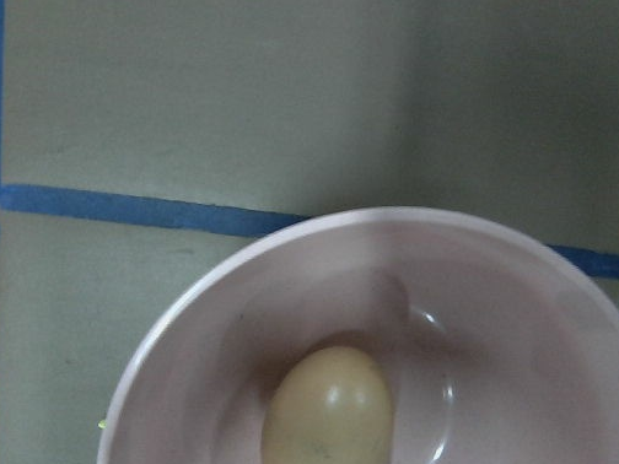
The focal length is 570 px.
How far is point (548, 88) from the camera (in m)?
0.201
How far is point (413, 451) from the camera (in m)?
0.209
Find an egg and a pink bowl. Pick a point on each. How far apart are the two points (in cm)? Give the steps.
Egg: pixel (329, 415), depth ~ 17.4 cm
Pink bowl: pixel (523, 384), depth ~ 18.6 cm
Gap in the image plane ~ 6.4 cm
Depth gap = 18.6 - 17.4 = 1.2 cm
Total distance = sqrt(gap in the image plane**2 + depth gap**2) = sqrt(6.4**2 + 1.2**2) = 6.5 cm
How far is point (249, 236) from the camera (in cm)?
20.4
